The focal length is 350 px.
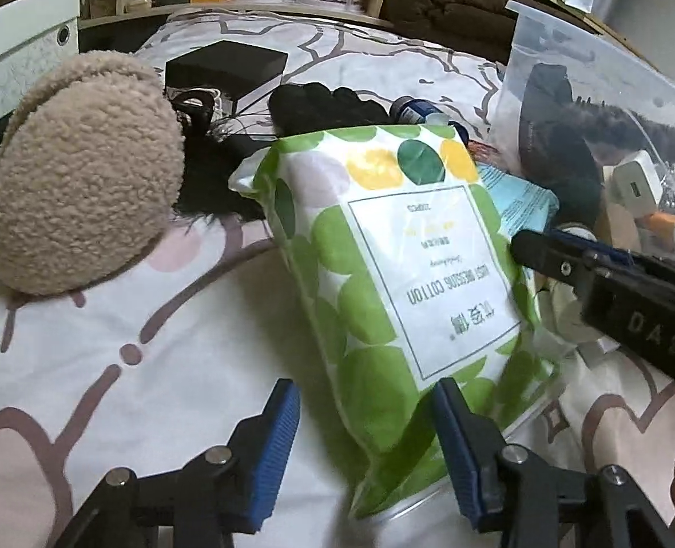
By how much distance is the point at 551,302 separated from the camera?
21.1cm

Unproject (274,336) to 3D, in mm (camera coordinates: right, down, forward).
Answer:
(-32, 31, 176)

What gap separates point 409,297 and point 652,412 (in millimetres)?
256

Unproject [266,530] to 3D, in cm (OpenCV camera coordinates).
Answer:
(-3.1, 10.3, 11.3)

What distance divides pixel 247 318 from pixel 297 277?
0.06 m

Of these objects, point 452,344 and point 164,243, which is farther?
point 164,243

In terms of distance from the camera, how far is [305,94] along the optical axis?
1.132 feet

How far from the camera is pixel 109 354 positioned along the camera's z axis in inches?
5.76

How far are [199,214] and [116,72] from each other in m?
0.11

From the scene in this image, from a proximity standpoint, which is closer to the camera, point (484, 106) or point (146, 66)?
point (146, 66)

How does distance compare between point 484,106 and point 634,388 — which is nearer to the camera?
point 634,388

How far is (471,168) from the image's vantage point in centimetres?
16.3

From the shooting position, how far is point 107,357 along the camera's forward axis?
0.14 metres

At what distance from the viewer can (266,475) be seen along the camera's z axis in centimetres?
7.4

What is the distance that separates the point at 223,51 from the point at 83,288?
0.31 metres

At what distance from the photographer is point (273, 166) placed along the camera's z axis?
0.452 feet

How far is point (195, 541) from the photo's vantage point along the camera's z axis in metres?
0.05
